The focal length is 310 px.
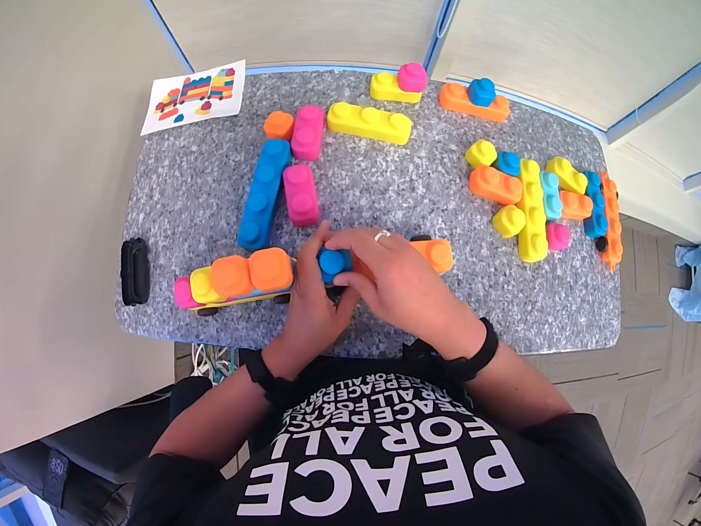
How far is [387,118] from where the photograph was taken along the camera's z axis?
1.469ft

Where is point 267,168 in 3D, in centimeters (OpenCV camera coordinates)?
(-12.1, -14.1, 42.9)

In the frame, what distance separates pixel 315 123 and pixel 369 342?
13.45 inches

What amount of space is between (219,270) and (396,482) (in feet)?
0.902

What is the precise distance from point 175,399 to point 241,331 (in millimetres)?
163

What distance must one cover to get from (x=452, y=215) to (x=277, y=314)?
1.021 ft

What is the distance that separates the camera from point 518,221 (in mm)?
432

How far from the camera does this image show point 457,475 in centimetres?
19.3

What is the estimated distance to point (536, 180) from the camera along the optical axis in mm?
450

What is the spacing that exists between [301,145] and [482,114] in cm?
34.0

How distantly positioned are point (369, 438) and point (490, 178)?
405mm

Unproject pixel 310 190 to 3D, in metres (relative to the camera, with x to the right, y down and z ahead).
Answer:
(-0.056, -0.104, 0.430)

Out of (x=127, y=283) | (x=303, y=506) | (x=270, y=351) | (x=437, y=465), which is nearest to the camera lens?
(x=303, y=506)

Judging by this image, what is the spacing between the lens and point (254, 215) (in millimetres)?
420

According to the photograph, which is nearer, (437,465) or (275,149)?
(437,465)

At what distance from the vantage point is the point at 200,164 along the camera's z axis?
0.475 m

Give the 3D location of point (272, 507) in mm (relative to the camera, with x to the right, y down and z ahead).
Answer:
(-58, 181, 172)

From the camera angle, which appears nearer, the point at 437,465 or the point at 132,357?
the point at 437,465

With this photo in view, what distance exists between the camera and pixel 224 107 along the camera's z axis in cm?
48.9

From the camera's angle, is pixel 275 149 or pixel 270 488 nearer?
pixel 270 488

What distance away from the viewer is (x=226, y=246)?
1.493ft

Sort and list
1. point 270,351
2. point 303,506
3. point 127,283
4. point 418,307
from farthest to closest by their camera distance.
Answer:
1. point 127,283
2. point 270,351
3. point 418,307
4. point 303,506

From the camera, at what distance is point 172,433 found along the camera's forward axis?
30.6 centimetres
